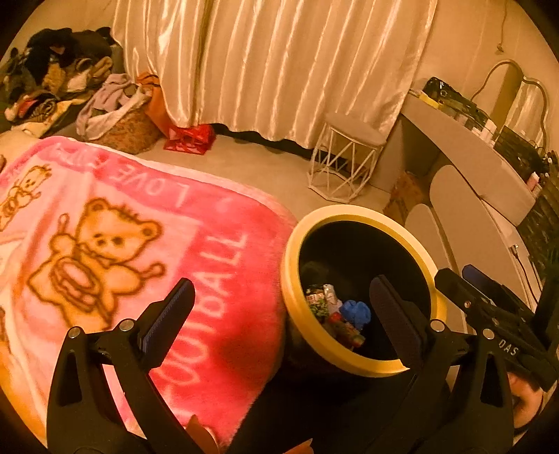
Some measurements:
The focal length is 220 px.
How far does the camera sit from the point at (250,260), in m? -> 0.266 metres
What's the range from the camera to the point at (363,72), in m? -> 0.957 metres
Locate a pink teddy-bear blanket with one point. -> (122,244)
